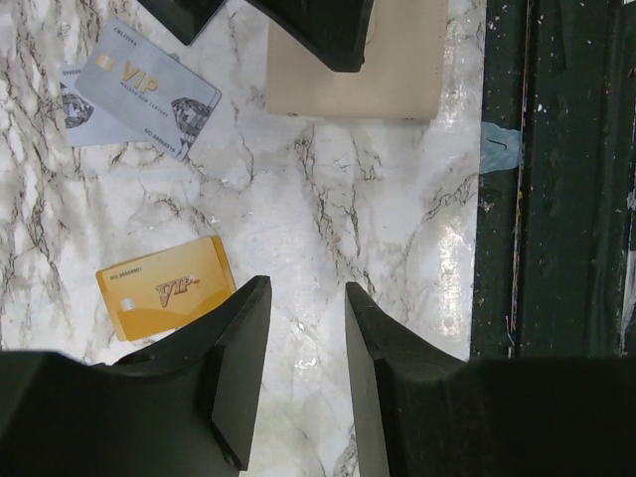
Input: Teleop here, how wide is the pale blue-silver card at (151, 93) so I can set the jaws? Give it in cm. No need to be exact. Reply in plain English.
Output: To grasp the pale blue-silver card at (151, 93), the gripper must open about 5 cm.
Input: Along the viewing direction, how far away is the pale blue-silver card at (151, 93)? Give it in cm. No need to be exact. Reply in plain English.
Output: The depth of the pale blue-silver card at (151, 93) is 26 cm.
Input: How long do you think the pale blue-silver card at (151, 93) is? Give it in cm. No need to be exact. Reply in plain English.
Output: The physical length of the pale blue-silver card at (151, 93) comes to roughly 9 cm.
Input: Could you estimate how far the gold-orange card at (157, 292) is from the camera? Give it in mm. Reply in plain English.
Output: From the lens, the gold-orange card at (157, 292) is about 273 mm away.
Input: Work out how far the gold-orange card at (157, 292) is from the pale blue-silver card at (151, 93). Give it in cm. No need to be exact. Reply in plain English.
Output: Going straight from the gold-orange card at (157, 292) to the pale blue-silver card at (151, 93) covers 14 cm.
